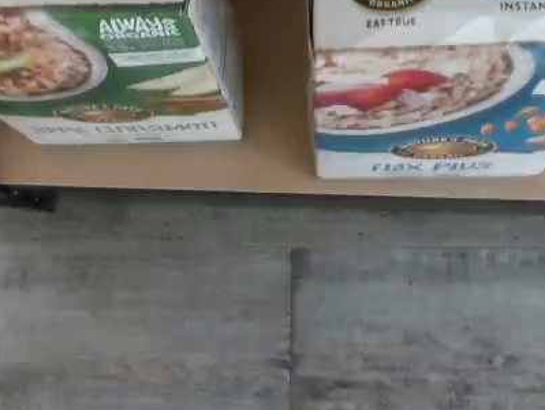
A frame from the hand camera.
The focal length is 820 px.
[request] How far is the bottom shelf at (x=272, y=135) from where the picture was taken in cm? Number only.
[reply] 49.5
[request] How far away does the spot at pixel (x=521, y=197) sit from the point where this was shot in cm? Number only.
[reply] 48.8
[request] How far is the green-and-white carton at (x=60, y=26) from the spot at pixel (x=34, y=392) in cm? Number only.
[reply] 34.3
[request] So how far away from us is the spot at pixel (x=71, y=347) in this picture in cm? Number only.
[reply] 57.2
[request] Let me check the distance from the spot at pixel (x=455, y=268) to the bottom shelf at (x=272, y=135). [cm] Number only.
[reply] 16.2
[request] Say which is nearer to the lens: the green-and-white carton at (x=60, y=26) or the spot at pixel (x=238, y=125).
[reply] green-and-white carton at (x=60, y=26)
[request] From the camera, how far is the spot at pixel (x=491, y=409) in cm? Number only.
[reply] 54.4
[request] So is the spot at pixel (x=34, y=392) further from the camera than 100 cm, would you say?
[reply] no
